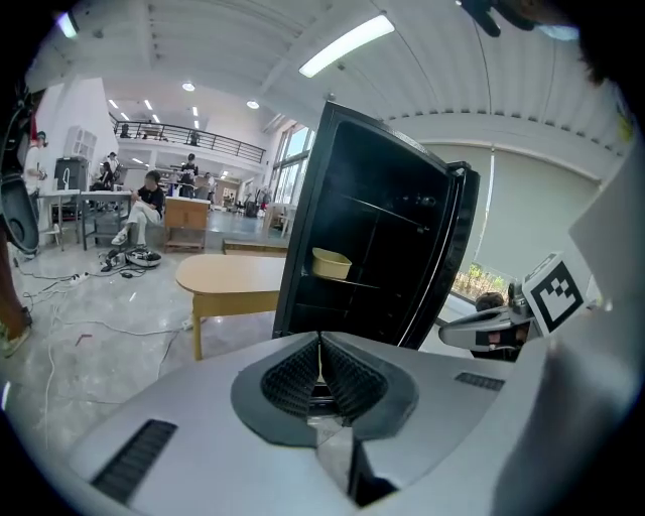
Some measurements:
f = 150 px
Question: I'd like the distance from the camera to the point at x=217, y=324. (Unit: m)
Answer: About 0.858 metres.

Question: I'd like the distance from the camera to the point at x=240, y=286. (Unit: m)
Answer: About 0.617 metres.

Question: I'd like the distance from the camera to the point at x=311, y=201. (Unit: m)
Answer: About 0.262 metres.

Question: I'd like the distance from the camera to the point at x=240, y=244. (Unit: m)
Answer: About 2.207 metres.

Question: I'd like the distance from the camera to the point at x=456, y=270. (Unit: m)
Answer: About 0.290 metres.

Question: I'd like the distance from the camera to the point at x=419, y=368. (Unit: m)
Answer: About 0.053 metres.

